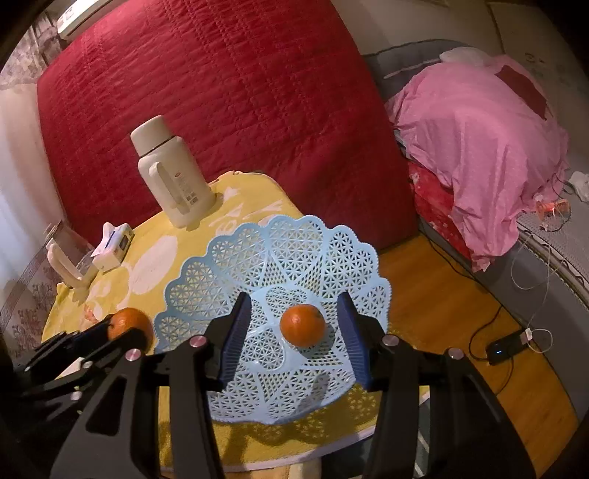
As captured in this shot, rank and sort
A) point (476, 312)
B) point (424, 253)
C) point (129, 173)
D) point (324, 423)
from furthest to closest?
point (424, 253) → point (129, 173) → point (476, 312) → point (324, 423)

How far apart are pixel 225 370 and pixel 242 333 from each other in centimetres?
2.8

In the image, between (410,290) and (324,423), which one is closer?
(324,423)

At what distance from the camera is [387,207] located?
1.092m

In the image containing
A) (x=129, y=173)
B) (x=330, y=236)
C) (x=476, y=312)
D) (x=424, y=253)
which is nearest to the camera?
(x=330, y=236)

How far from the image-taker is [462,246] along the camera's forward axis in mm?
803

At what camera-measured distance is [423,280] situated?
0.946 meters

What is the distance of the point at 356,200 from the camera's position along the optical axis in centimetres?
105.0

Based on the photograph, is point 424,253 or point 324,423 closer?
point 324,423

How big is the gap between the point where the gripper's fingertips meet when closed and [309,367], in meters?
0.081

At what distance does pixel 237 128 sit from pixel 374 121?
63.9cm

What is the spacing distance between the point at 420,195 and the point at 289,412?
1164 millimetres

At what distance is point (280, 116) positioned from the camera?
867 millimetres

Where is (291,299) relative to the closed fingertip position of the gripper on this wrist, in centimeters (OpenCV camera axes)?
(-0.2, 2.5, 10.6)

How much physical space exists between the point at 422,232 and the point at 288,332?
122.6 centimetres

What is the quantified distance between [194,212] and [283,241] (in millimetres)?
283

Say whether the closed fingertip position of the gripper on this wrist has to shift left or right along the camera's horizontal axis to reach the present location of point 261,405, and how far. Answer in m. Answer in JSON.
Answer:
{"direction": "left", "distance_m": 0.023}

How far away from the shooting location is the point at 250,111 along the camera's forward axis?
0.839 meters

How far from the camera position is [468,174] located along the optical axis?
2.128 feet

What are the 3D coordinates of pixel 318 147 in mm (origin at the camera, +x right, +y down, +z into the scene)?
(118, -413, 935)

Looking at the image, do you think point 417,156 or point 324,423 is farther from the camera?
point 417,156

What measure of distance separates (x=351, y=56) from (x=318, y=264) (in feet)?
3.633

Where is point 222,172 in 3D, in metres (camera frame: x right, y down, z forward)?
(-0.296, -0.292, 0.908)

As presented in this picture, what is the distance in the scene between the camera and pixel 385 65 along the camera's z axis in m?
0.960

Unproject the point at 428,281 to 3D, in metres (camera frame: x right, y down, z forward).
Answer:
(0.650, 0.191, 0.931)

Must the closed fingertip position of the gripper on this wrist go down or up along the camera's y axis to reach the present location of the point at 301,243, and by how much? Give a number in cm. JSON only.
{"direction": "up", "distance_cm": 3.4}

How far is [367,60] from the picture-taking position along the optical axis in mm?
936
